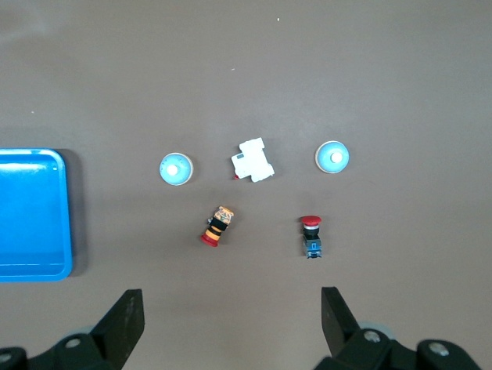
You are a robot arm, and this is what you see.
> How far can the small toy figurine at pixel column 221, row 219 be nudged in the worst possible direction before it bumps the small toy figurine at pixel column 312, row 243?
13 centimetres
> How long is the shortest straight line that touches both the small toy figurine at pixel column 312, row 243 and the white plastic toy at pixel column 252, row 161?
11 centimetres
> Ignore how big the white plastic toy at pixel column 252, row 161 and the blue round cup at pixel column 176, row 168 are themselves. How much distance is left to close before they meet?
8 centimetres
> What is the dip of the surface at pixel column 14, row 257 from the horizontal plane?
2°
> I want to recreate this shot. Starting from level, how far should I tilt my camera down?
83°
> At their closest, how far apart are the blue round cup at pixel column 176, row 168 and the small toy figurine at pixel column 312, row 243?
23 centimetres
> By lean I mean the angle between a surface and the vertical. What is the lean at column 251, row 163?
89°
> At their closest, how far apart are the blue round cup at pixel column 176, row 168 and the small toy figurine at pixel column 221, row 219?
8 centimetres
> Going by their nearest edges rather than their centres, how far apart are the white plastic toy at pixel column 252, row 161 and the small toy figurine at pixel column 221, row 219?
7 centimetres
